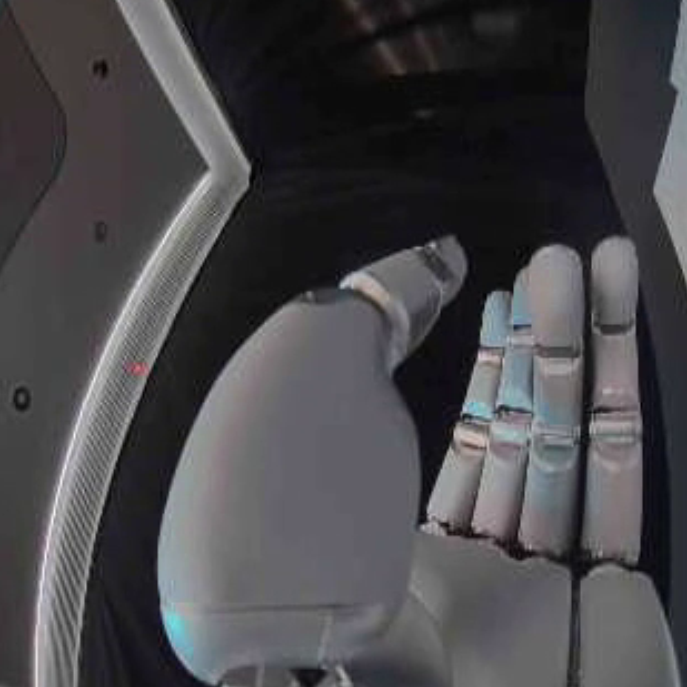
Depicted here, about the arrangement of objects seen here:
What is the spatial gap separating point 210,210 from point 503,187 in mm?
1389

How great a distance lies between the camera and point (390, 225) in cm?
82.3

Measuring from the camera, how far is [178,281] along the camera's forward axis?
1360 mm

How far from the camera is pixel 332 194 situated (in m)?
1.055

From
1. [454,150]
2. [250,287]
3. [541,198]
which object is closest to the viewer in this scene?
[541,198]

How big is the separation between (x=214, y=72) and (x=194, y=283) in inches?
34.33

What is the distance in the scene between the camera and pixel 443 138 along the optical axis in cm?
84.8

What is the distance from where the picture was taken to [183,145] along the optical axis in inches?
55.80

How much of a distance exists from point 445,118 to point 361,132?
15.22 inches

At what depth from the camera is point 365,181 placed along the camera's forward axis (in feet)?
3.214

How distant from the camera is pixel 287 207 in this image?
1.196 m

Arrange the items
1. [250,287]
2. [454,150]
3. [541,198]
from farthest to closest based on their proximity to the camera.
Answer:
[250,287]
[454,150]
[541,198]

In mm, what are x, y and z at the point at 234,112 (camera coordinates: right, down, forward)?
(-626, -978, 1427)

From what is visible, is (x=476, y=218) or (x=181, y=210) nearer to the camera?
(x=476, y=218)

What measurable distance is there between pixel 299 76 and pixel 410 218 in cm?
80.1

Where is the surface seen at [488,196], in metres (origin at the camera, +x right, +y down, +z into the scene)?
(0.350, -0.303, 0.664)

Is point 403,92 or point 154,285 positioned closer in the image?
point 403,92

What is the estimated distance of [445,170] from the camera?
2.580 ft

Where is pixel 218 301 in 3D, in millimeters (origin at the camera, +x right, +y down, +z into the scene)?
(-511, -138, 1197)

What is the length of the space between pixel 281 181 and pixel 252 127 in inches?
14.86

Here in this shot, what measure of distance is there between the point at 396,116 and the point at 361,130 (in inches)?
7.00

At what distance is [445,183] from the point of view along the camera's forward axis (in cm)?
76.6
